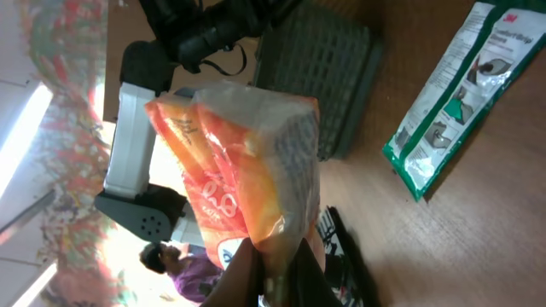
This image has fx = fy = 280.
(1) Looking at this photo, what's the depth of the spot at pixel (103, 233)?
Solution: Roughly 249.1 cm
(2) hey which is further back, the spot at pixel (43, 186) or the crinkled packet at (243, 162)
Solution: The spot at pixel (43, 186)
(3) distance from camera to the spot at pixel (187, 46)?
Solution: Roughly 40.3 cm
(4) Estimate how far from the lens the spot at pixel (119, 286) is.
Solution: Roughly 270.3 cm
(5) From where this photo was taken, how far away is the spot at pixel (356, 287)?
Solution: Roughly 50.2 cm
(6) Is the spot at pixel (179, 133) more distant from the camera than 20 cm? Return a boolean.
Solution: False
